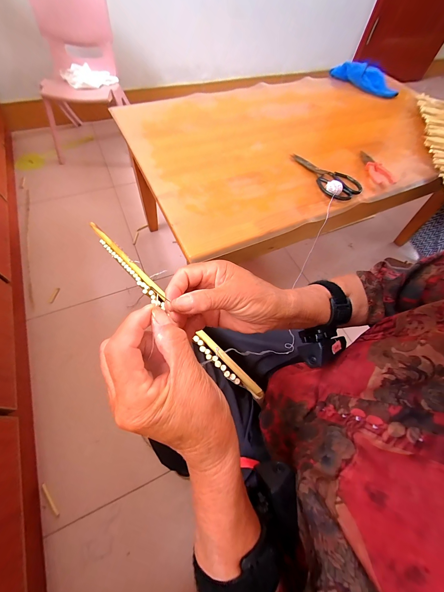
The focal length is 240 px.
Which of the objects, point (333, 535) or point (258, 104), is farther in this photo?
point (258, 104)

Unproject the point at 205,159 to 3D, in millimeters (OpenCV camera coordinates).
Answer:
(-42, -344, 604)

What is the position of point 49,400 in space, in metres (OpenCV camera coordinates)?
(-0.512, 0.309, 0.714)

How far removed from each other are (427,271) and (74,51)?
152.6 centimetres

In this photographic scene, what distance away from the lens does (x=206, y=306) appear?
21.0 cm

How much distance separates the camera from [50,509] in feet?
1.916

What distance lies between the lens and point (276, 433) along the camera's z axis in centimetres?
33.1

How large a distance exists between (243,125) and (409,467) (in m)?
0.788

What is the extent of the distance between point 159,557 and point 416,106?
4.762 feet

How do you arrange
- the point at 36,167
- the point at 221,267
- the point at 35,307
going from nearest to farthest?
the point at 221,267 → the point at 35,307 → the point at 36,167

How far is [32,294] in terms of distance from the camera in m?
0.839

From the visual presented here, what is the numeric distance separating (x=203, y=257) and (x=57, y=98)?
111.9 cm

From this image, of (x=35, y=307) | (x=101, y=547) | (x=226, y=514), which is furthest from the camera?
(x=35, y=307)

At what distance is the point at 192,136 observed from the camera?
64.2cm

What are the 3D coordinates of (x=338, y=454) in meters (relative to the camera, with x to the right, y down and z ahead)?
(0.106, 0.144, 0.218)

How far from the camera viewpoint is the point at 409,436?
174 millimetres

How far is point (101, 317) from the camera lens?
33.95 inches

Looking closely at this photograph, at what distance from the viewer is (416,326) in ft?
0.750

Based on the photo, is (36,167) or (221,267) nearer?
(221,267)

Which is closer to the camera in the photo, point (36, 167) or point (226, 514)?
point (226, 514)

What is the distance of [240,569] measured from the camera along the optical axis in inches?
6.75

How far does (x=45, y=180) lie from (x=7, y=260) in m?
0.588

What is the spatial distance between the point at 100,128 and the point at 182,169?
1028 mm
